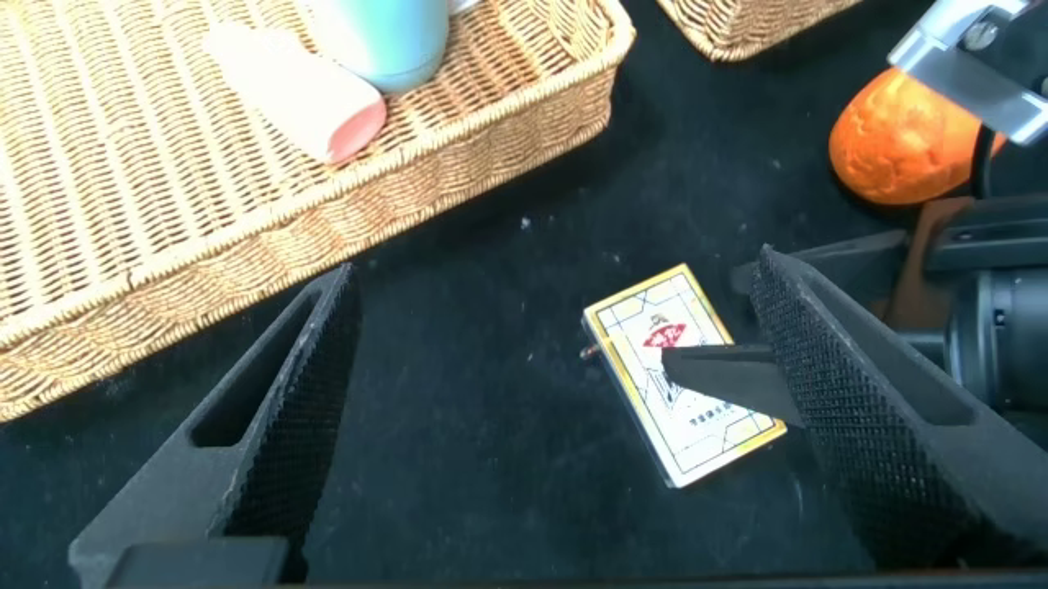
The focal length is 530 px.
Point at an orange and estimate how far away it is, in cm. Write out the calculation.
Position in the image: (904, 133)
Endpoints: (845, 111), (961, 182)
Size in the image = √((961 − 845)² + (182 − 111)²) = 136 px
Real size ≈ 6.7 cm
Distance = focal length × real size / size in the image = 530 × 6.7 / 136 = 26.1 cm
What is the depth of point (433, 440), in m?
0.27
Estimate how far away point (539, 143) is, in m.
0.30
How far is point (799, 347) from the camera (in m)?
0.10
